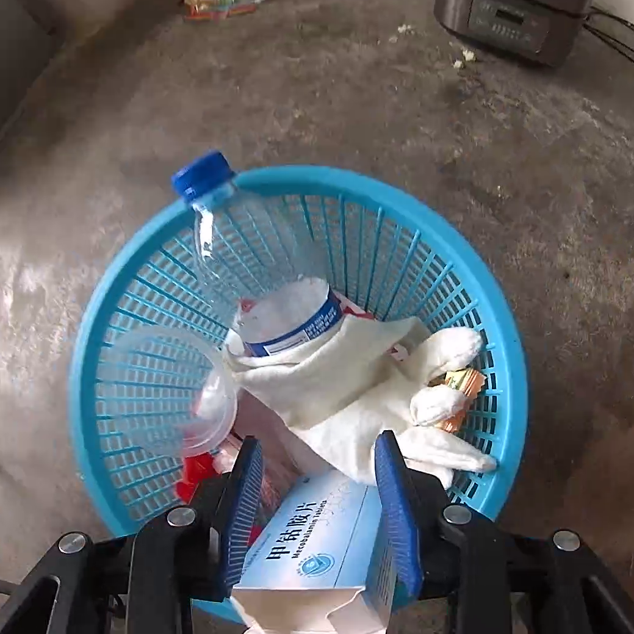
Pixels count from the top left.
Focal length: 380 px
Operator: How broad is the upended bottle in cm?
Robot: Roughly 6.4 cm
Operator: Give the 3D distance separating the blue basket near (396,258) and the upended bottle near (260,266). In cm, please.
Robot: Roughly 8.3 cm
